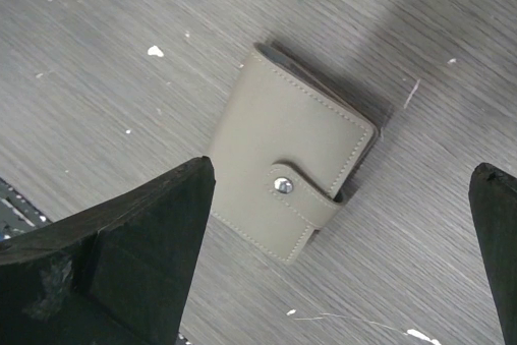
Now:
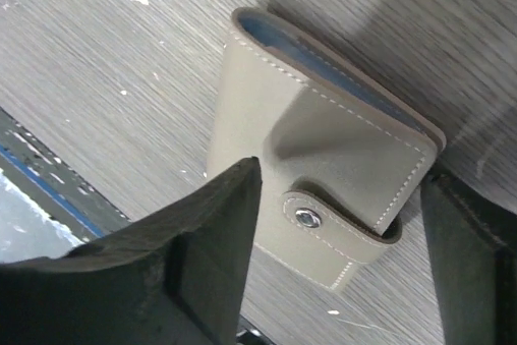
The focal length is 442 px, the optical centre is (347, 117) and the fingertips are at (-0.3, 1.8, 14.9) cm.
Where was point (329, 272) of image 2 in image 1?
[288, 241]
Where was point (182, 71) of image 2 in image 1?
[181, 103]
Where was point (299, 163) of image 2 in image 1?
[282, 142]
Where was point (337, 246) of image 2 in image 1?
[300, 211]
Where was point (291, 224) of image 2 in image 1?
[268, 194]
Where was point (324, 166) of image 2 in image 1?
[298, 143]
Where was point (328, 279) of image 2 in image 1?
[285, 250]
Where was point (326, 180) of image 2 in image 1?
[299, 154]
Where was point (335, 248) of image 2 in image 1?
[298, 213]
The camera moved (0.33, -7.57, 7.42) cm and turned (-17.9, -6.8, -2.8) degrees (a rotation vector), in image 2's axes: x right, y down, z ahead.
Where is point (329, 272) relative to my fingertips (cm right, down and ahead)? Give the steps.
Match in image 1: (288, 241)
Lens distortion: small
With the camera's turn undone = (288, 241) rotated by (17.9, 6.8, 2.8) degrees = (340, 98)
Disparity in y = 98 - 272 = -174 px
Pixels from centre = 98 - 117 = -19 px
Depth = (focal length · move down - pixels from centre · move ahead) / disparity = (442 · (-7.57) - (-19) · 7.42) / (-174) = (-3345.94 - (-140.98)) / (-174) = -3204.96 / (-174) = 18.4 cm
Right of the camera = (x - centre x) · depth / focal length = (329 - 347) · 18.4 / 442 = -0.7 cm
Down from the camera = (y - centre y) · depth / focal length = (272 - 117) · 18.4 / 442 = 6.5 cm
From the fingertips = (right, down, depth) - fingertips = (-0.7, 6.5, 18.4) - (-0.3, 1.8, 14.9) = (-0.4, 4.7, 3.5) cm
Would the fingertips close on that exact spot? no
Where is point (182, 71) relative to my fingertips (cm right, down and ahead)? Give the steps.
Match in image 1: (181, 103)
Lens distortion: small
With the camera's turn undone = (181, 103) rotated by (17.9, 6.8, 2.8) degrees = (235, -45)
Disparity in y = -45 - 71 = -116 px
Pixels from centre = -45 - 117 = -162 px
Depth = (focal length · move down - pixels from centre · move ahead) / disparity = (442 · (-7.57) - (-162) · 7.42) / (-116) = (-3345.94 - (-1202.04)) / (-116) = -2143.9 / (-116) = 18.5 cm
Right of the camera = (x - centre x) · depth / focal length = (182 - 347) · 18.5 / 442 = -6.9 cm
Down from the camera = (y - centre y) · depth / focal length = (71 - 117) · 18.5 / 442 = -1.9 cm
From the fingertips = (right, down, depth) - fingertips = (-6.9, -1.9, 18.5) - (-0.3, 1.8, 14.9) = (-6.6, -3.7, 3.6) cm
Would the fingertips close on that exact spot? no
